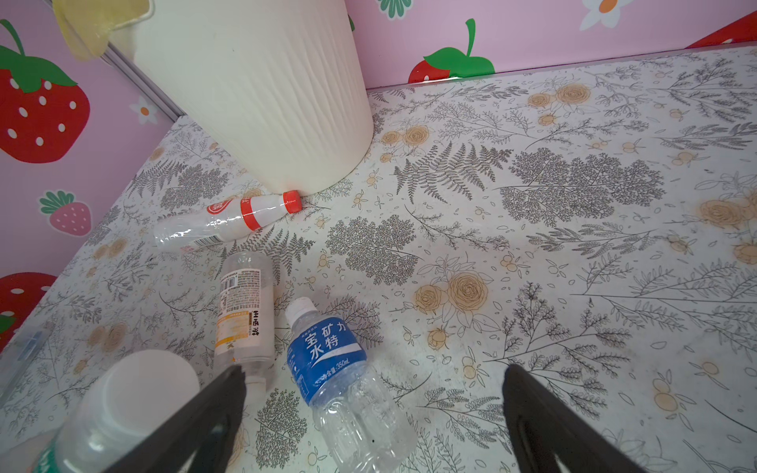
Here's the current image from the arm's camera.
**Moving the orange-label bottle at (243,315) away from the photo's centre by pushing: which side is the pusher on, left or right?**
right

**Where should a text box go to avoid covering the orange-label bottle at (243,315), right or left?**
right

